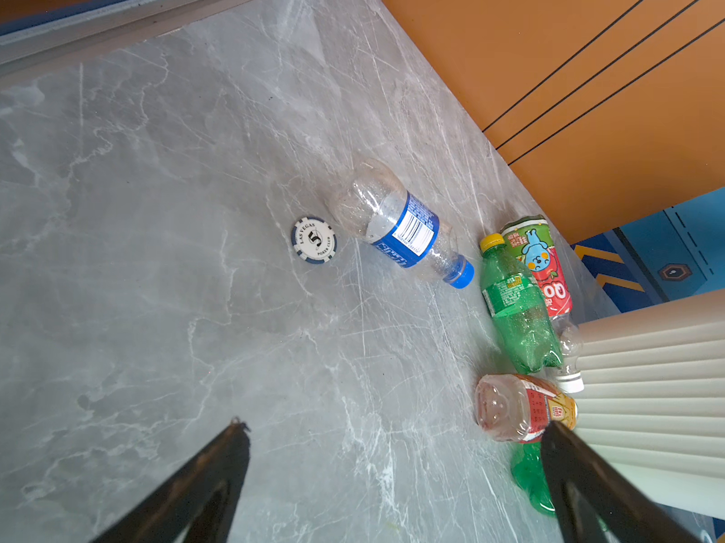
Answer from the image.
Question: Assuming x increases rightward, does the white cap at 572,383 have a smaller x-coordinate than the image's centre pixel?
Answer: no

Question: With col = int(2 * x / width), which index would the yellow cap at 493,240 get, column 0 or column 1?
Answer: column 1

Question: In the camera's view, which direction should the gripper travel to reach the white cap at 572,383, left or right?
Answer: right

